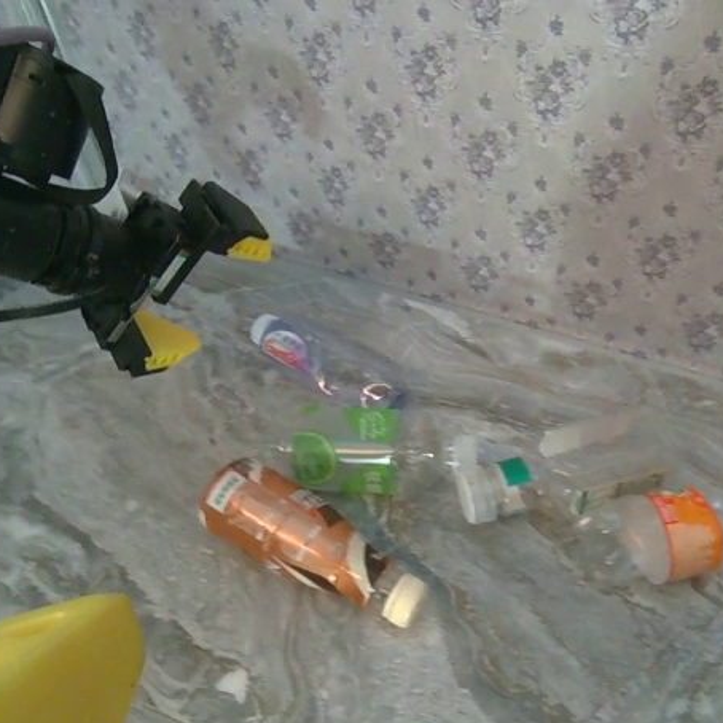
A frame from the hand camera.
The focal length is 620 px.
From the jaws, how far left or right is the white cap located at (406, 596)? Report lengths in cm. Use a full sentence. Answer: Compared with the fingertips, the white cap located at (406, 596) sits off to the side by 2.0 centimeters left.
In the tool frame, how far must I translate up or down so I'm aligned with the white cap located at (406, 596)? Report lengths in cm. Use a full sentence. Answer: For the arm to point straight at the white cap located at (406, 596), its up/down shift in the gripper's frame is 22.0 centimeters down.
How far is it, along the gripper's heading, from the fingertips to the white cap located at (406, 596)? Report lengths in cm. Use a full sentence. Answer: In the gripper's forward direction, the gap from the tips to the white cap located at (406, 596) measures 23.1 centimeters.
